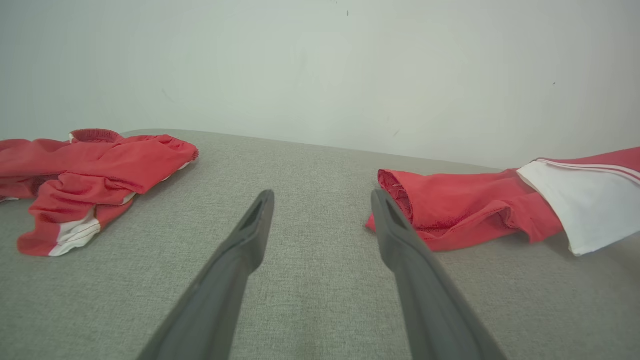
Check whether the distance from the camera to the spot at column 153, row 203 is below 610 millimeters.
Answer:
Yes.
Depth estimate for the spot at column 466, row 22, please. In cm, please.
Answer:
52.1 centimeters.
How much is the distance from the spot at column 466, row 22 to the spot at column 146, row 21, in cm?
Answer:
70.5 centimeters.
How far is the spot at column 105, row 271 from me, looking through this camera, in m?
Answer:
0.190 meters.
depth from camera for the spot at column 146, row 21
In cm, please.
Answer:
49.0 centimeters.
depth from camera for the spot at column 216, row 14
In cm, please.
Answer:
49.3 centimeters.
